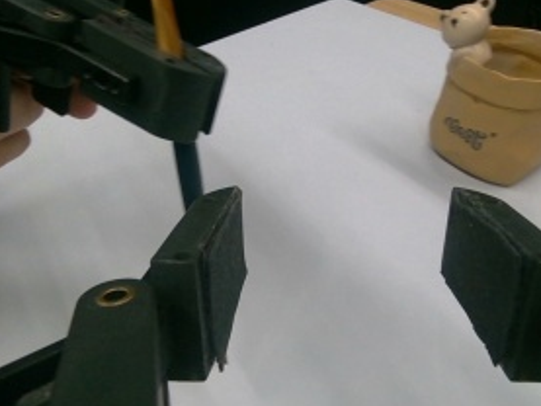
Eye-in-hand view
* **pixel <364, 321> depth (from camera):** 0.213 m.
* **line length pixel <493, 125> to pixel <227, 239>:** 0.217 m.
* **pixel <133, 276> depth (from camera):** 0.257 m.
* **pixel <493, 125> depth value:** 0.244 m.
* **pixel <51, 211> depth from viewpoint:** 0.310 m.
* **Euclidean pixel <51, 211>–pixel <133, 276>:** 0.097 m.
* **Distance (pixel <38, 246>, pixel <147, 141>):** 0.118 m.
